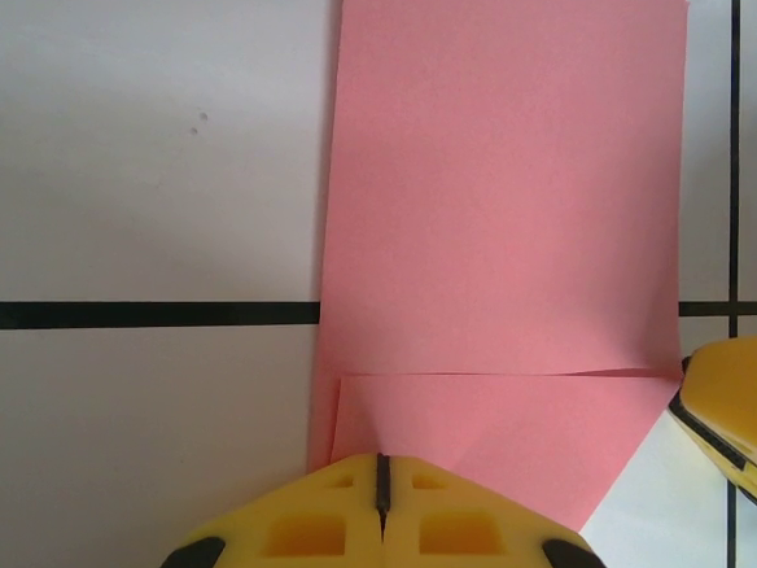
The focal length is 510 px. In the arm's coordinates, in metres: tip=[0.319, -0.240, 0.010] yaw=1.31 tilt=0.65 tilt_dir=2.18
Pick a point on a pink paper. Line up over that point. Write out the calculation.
Pink paper: at (547, 441)
Going straight down, the gripper lands at: (376, 476)
Gap right in the image ≈ 0.042 m
Gap up in the image ≈ 0.003 m
Image right, in the arm's axes = (cos(yaw), sin(yaw)) = (cos(1.31), sin(1.31)) = (0.258, 0.966)
Image up, in the arm's axes = (-sin(yaw), cos(yaw)) = (-0.966, 0.258)
Move = gap right × image right + gap up × image up = 0.042 × (0.258, 0.966) + 0.003 × (-0.966, 0.258) = (0.008, 0.041) m
Target = tip + move = (0.319, -0.240) + (0.008, 0.041) = (0.327, -0.199) m
Length of the move = √(0.008² + 0.041²) = 0.042 m
Lined up to begin with (within 0.02 m)? 0.042 ≥ 0.02, so no
